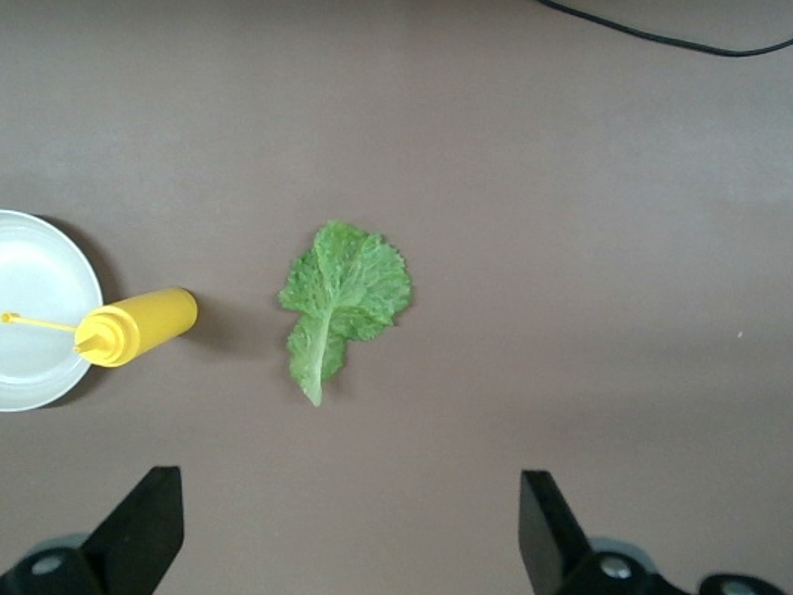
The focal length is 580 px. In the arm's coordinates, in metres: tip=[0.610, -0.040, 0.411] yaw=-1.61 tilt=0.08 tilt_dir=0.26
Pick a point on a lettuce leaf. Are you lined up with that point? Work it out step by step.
Lettuce leaf: pixel (349, 285)
Spot straight below the gripper: (388, 317)
Offset right in the image ≈ -0.037 m
Offset up in the image ≈ 0.032 m
Image right, in the arm's axes = (cos(yaw), sin(yaw)) = (cos(-1.61), sin(-1.61)) = (-0.039, -0.999)
Image up, in the arm's axes = (-sin(yaw), cos(yaw)) = (0.999, -0.039)
Move = offset right · image right + offset up · image up = -0.037 · (-0.039, -0.999) + 0.032 · (0.999, -0.039) = (0.033, 0.036) m
Target = tip + move = (0.610, -0.040) + (0.033, 0.036) = (0.643, -0.004) m
Distance to move = √(0.033² + 0.036²) = 0.049 m
Lined up (within 0.02 m)? 0.049 ≥ 0.02, so no
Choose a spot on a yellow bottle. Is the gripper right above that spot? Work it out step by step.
Yellow bottle: pixel (117, 331)
Spot straight below the gripper: (388, 317)
Offset right in the image ≈ -0.198 m
Offset up in the image ≈ 0.007 m (measured parallel to the ground, though from here the point appears below the landing spot)
Image right, in the arm's axes = (cos(yaw), sin(yaw)) = (cos(-1.61), sin(-1.61)) = (-0.039, -0.999)
Image up, in the arm's axes = (-sin(yaw), cos(yaw)) = (0.999, -0.039)
Move = offset right · image right + offset up · image up = -0.198 · (-0.039, -0.999) + 0.007 · (0.999, -0.039) = (0.015, 0.198) m
Target = tip + move = (0.610, -0.040) + (0.015, 0.198) = (0.625, 0.158) m
Distance to move = √(0.015² + 0.198²) = 0.199 m
Lined up (within 0.02 m)? 0.199 ≥ 0.02, so no
